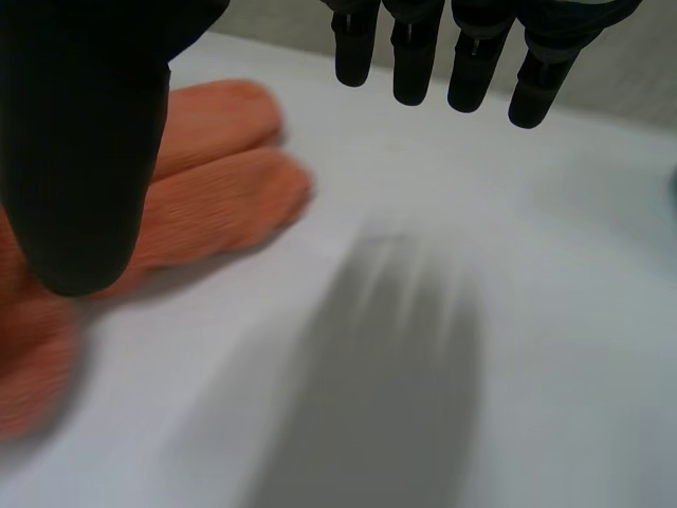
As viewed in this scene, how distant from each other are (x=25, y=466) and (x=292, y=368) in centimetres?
11.0

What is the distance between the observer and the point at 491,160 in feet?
1.452

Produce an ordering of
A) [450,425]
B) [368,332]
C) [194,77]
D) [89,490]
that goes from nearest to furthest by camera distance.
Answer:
[89,490]
[450,425]
[368,332]
[194,77]

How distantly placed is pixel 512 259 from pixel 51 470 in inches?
11.24

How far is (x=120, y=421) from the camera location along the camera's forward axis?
174 millimetres

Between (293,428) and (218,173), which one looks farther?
(218,173)

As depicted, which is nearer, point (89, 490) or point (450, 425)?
point (89, 490)

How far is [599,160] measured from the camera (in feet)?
1.597

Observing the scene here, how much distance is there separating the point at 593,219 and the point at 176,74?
0.507 m

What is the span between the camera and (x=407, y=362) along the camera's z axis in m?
0.214

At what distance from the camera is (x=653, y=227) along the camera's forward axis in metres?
0.366

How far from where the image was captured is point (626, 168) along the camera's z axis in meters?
0.475

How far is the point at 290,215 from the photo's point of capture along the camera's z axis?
1.012ft

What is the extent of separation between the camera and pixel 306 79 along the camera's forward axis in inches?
23.34

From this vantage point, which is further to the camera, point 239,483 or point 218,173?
point 218,173

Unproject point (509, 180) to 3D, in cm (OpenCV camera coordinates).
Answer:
(17.1, -6.9, 40.8)

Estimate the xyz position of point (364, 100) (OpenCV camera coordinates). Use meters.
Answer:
(0.039, -0.201, 0.555)

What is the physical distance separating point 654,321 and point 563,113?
48.0 centimetres

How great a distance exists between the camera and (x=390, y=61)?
0.711 m

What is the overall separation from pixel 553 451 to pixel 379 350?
0.295 ft

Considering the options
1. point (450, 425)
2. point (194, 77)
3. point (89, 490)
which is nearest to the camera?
point (89, 490)

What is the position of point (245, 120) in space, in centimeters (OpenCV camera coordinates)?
(-7.6, -11.2, 35.7)

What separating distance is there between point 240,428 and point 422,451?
0.258 ft
